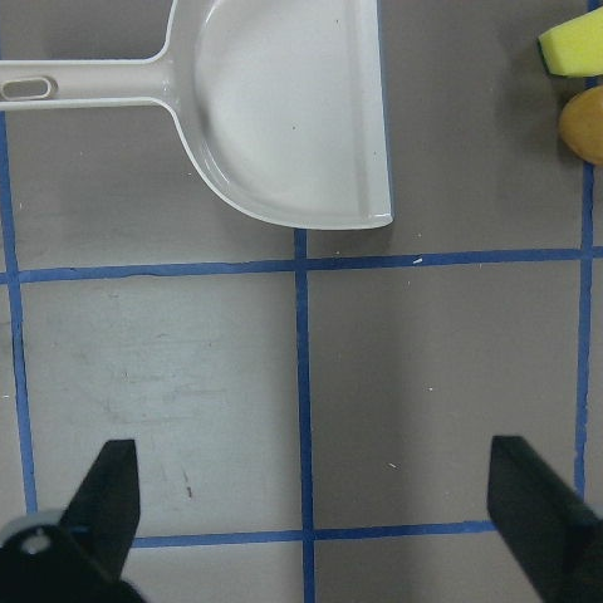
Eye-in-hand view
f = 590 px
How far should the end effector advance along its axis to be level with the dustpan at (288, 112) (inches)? 13.4 inches.
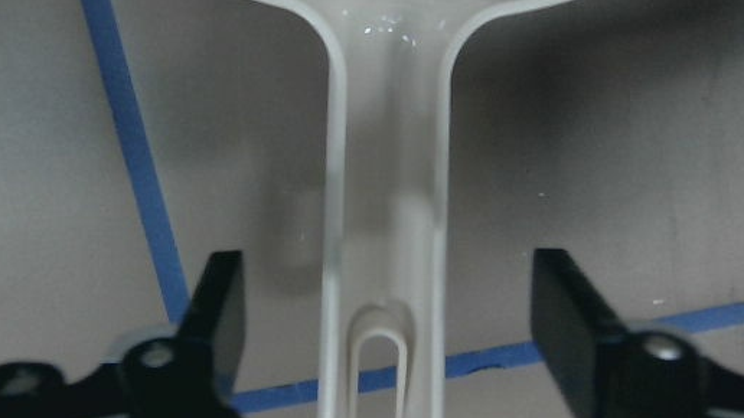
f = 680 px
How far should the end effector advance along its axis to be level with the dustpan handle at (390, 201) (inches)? 0.7 inches.
